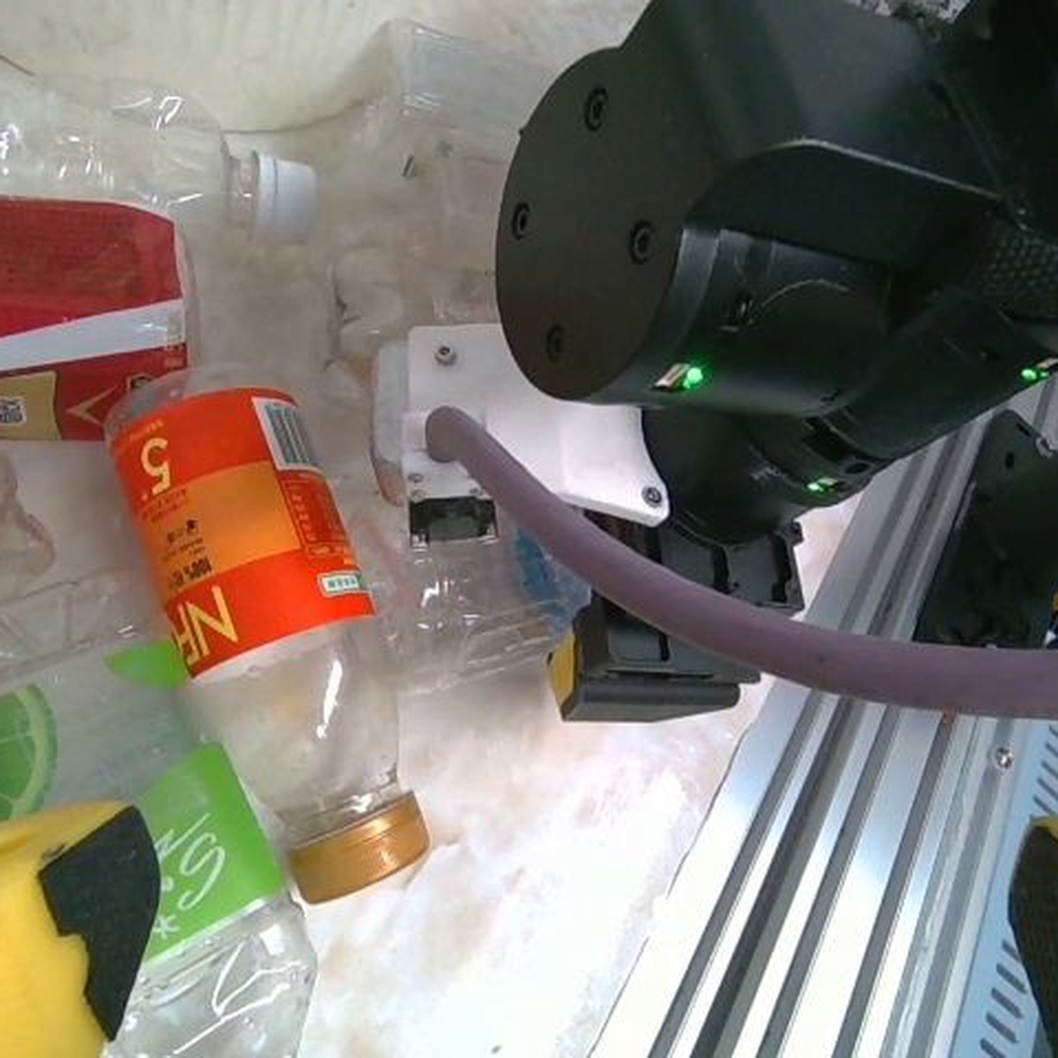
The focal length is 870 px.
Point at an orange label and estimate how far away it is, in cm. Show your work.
Pixel: (245, 541)
Opposite edges: (193, 396), (279, 637)
Size in pixels = √((279 - 193)² + (637 - 396)²) = 256 px
Actual size ≈ 7.4 cm
Depth = focal length × actual size / size in pixels = 870 × 7.4 / 256 = 25.1 cm
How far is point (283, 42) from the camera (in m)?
0.344
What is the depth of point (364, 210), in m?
0.390
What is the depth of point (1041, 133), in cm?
14.4
